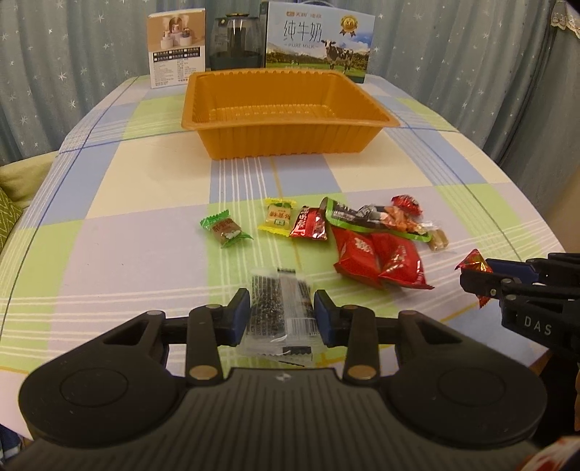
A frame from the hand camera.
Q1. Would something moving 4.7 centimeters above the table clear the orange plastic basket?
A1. nope

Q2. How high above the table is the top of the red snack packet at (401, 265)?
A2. The top of the red snack packet at (401, 265) is 3.4 centimeters above the table.

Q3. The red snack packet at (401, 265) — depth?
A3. The distance from the camera to the red snack packet at (401, 265) is 19.9 centimeters.

